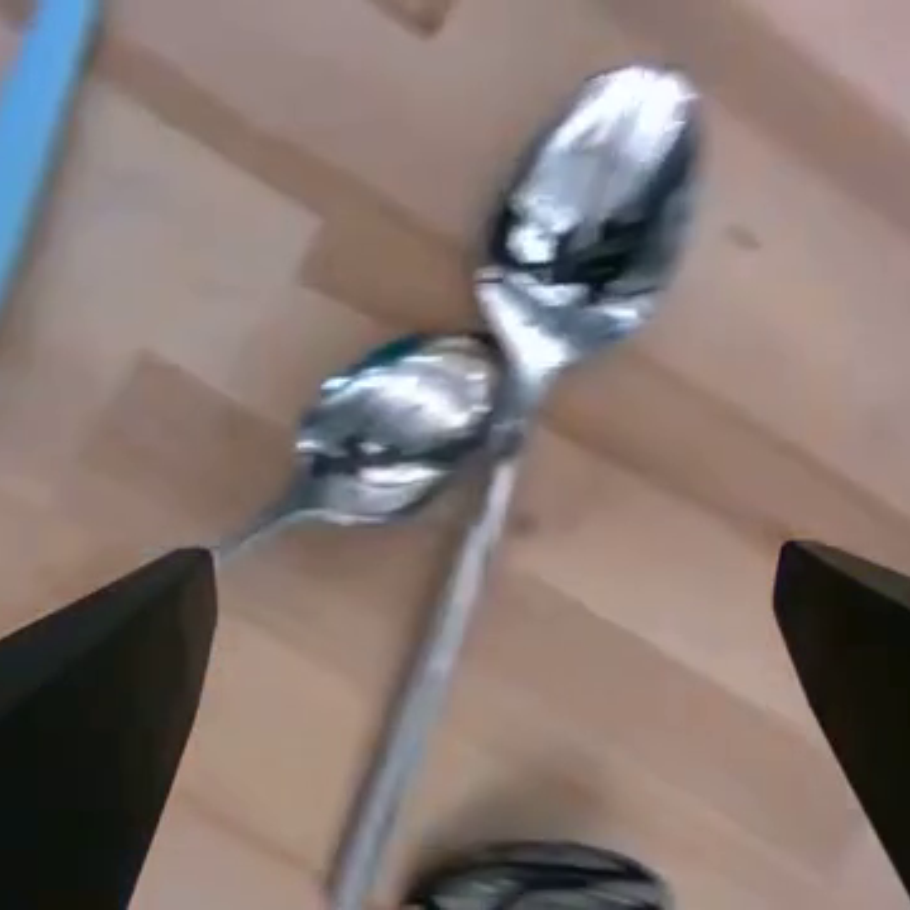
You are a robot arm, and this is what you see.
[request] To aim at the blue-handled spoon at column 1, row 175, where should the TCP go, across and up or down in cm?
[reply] Left 10 centimeters; up 5 centimeters.
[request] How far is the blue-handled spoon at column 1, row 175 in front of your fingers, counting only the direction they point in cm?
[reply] 7 centimeters.
